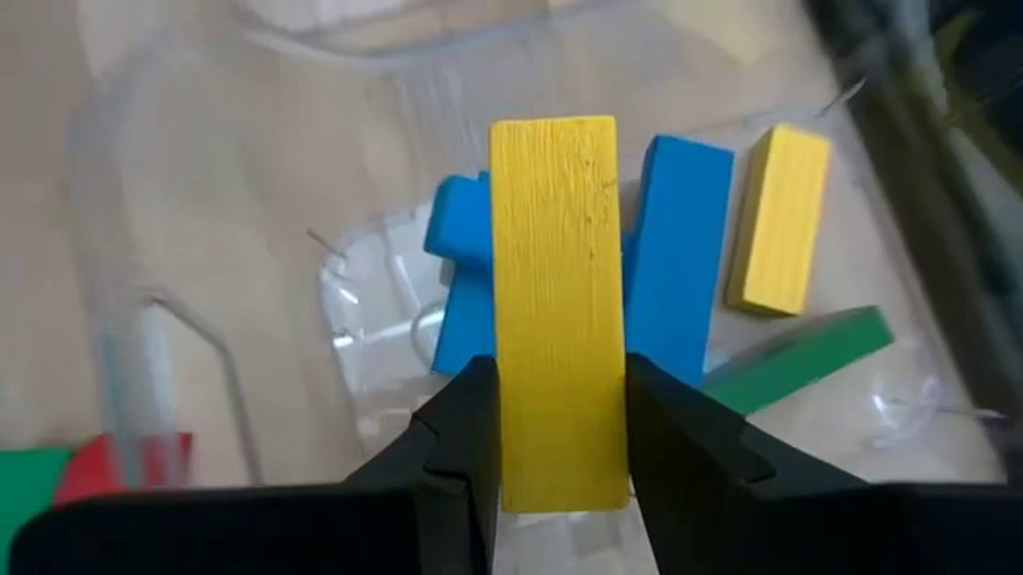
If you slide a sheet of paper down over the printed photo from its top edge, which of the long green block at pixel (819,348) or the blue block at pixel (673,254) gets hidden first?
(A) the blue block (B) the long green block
A
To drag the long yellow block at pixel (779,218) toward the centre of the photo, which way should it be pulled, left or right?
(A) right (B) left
B
